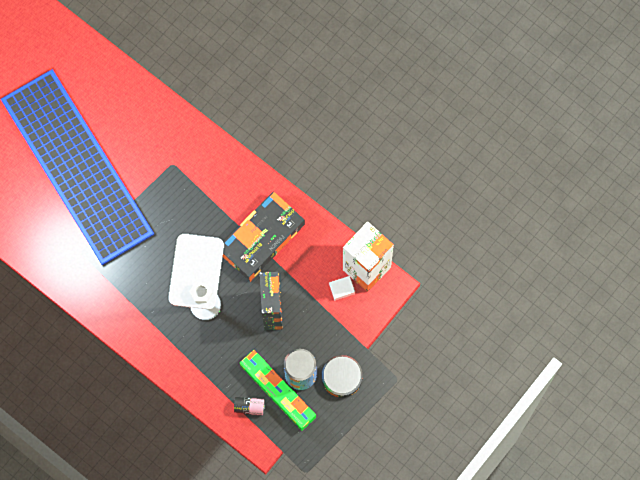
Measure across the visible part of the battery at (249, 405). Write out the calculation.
Physical size ≈ 6.0 cm
Opposite edges: (234, 404), (263, 407)
Apparent size = √((263 - 234)² + (407 - 404)²) = 29 px
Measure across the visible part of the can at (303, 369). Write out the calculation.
Physical size ≈ 6.3 cm
Opposite edges: (284, 369), (315, 369)
Apparent size = 315 - 284 = 31 px
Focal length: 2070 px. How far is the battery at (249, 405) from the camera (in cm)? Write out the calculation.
Depth = focal length × physical size / apparent size = 2070 × 6.0 / 29 = 428.3 cm
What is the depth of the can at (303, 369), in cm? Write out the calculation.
Depth = focal length × physical size / apparent size = 2070 × 6.3 / 31 = 420.7 cm
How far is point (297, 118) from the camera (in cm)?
541.3
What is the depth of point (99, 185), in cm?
443.1
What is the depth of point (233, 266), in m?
4.396
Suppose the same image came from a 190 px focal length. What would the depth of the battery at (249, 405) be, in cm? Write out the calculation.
Depth = focal length × physical size / apparent size = 190 × 6.0 / 29 = 39.3 cm
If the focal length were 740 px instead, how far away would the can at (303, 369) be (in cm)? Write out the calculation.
Depth = focal length × physical size / apparent size = 740 × 6.3 / 31 = 150.4 cm
